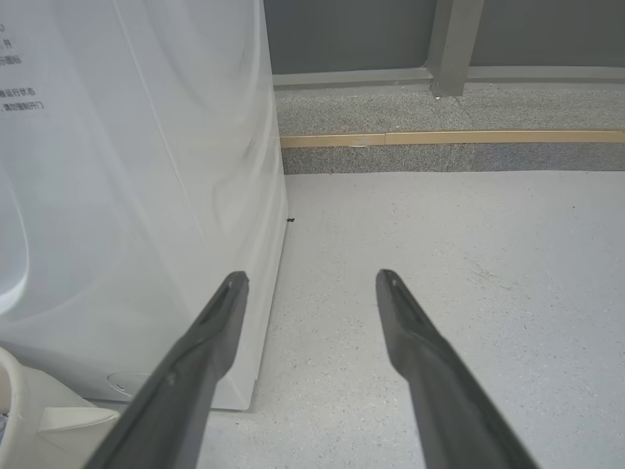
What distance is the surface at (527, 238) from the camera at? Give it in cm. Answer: Close to 69.2 cm.
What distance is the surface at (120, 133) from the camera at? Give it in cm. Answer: Close to 17.3 cm.
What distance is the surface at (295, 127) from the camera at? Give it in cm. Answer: Close to 86.4 cm.
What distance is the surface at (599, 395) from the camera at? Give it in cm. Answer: Close to 44.8 cm.
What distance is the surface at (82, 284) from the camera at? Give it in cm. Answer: Close to 24.9 cm.
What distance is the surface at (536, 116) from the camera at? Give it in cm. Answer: Close to 84.3 cm.
